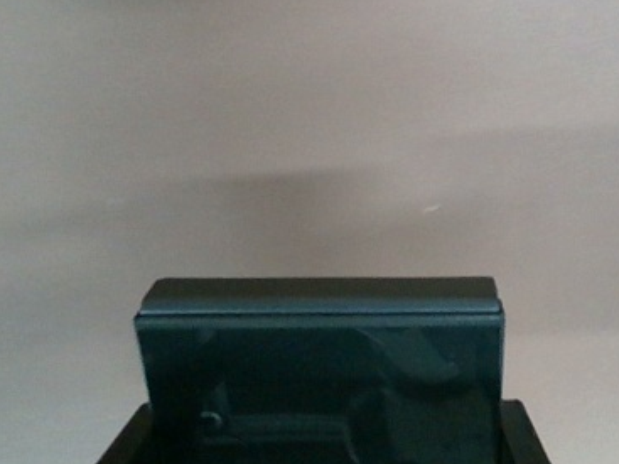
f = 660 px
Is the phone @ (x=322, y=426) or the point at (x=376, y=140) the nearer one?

the phone @ (x=322, y=426)

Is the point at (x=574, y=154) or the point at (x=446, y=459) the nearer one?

the point at (x=446, y=459)

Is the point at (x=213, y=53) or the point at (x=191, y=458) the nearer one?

the point at (x=191, y=458)

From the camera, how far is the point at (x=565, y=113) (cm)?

20.0 cm

